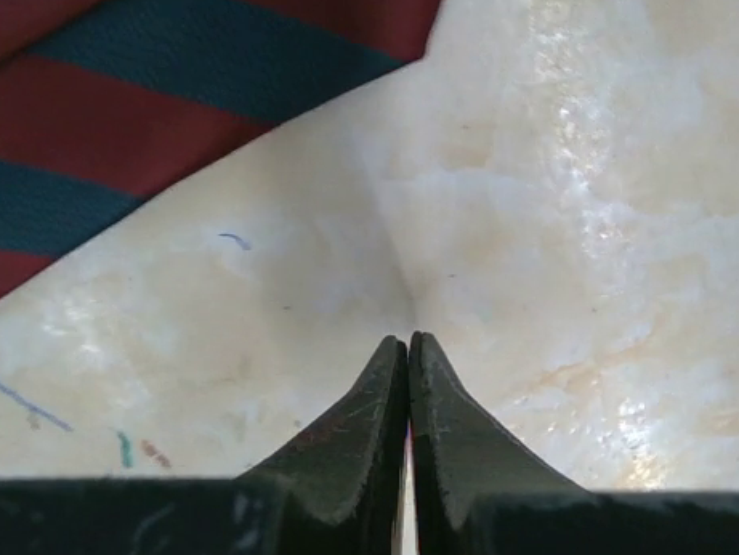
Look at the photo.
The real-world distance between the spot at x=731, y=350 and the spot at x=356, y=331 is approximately 0.091 m.
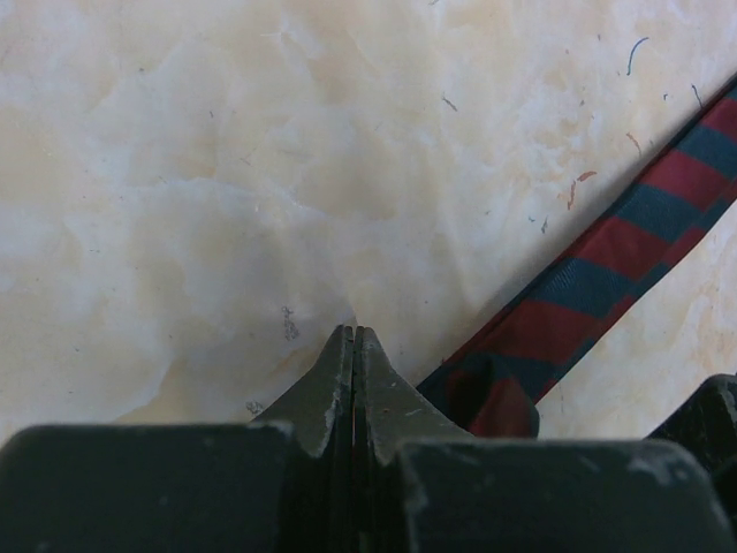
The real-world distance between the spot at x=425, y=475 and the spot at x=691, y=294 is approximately 0.263 m.
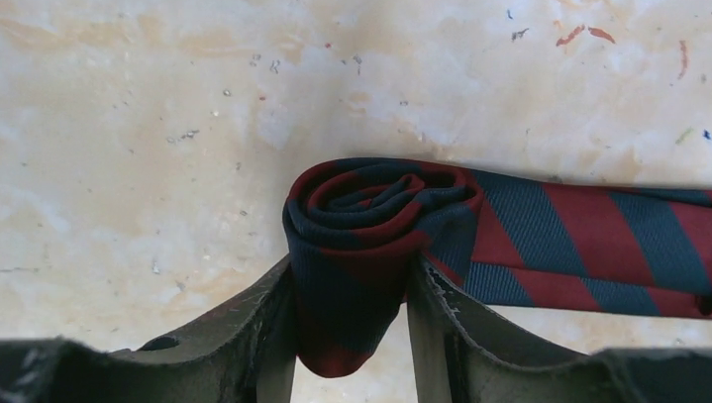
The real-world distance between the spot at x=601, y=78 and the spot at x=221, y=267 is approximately 0.160 m.
